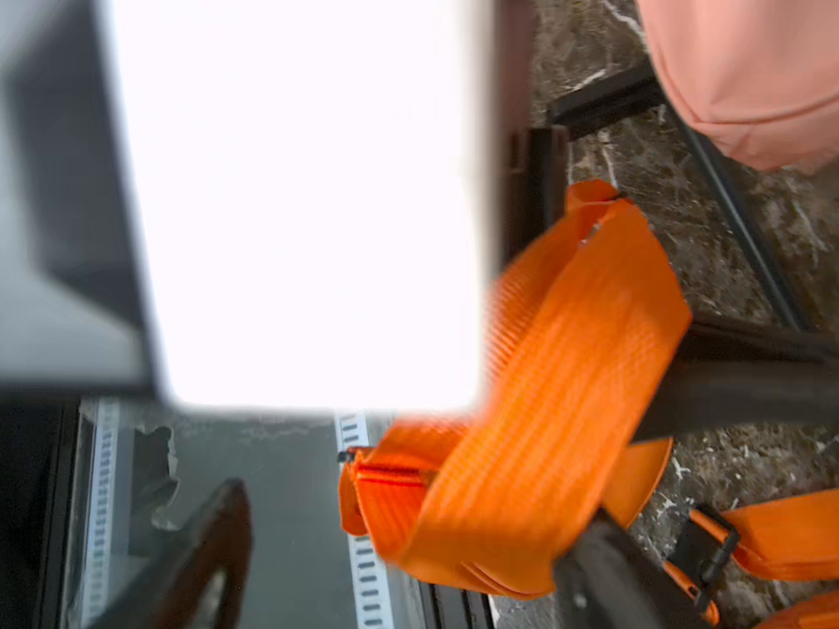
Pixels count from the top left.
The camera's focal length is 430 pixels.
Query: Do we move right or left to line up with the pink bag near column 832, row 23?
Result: right
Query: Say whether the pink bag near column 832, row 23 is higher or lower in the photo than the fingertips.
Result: higher
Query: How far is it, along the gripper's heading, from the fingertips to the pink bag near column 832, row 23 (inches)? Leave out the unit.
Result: 7.3
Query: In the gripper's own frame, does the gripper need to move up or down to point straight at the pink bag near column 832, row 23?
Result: up
